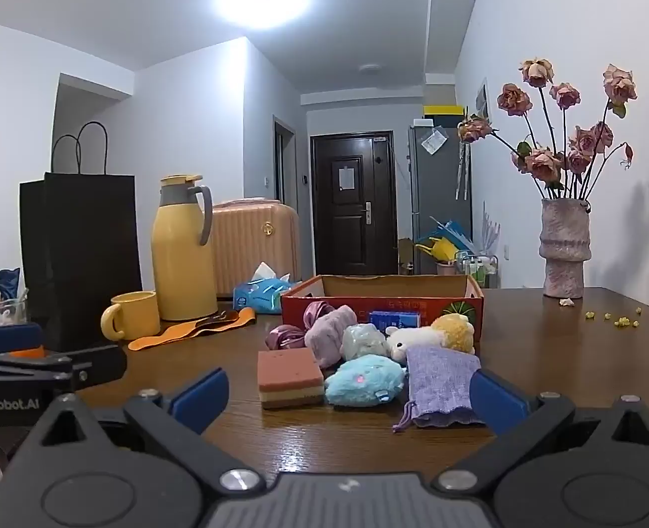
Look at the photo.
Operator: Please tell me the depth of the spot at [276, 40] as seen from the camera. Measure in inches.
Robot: Approx. 120.9 in.
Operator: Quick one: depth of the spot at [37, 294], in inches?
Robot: Approx. 21.0 in.
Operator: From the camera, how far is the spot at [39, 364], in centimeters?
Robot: Approx. 12.5 cm.
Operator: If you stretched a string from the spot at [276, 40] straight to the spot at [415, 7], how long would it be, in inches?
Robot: Approx. 52.6 in.
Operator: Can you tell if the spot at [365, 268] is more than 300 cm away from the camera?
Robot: Yes.
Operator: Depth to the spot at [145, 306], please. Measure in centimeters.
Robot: Approx. 62.8 cm.
